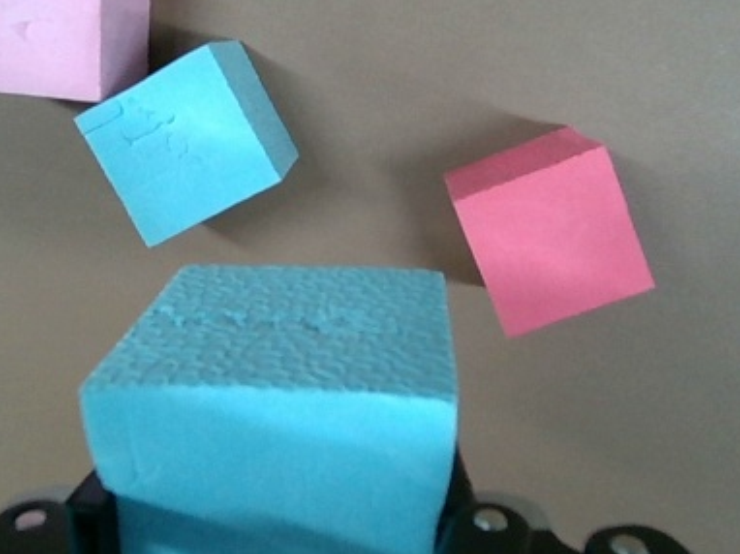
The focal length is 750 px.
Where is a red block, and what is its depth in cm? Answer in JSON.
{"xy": [549, 229], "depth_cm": 28.1}
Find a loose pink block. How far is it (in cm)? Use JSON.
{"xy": [33, 12], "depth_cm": 28.1}
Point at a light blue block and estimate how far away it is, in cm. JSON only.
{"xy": [274, 438], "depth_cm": 11.4}
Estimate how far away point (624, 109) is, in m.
0.33
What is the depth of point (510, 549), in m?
0.11
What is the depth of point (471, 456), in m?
0.37
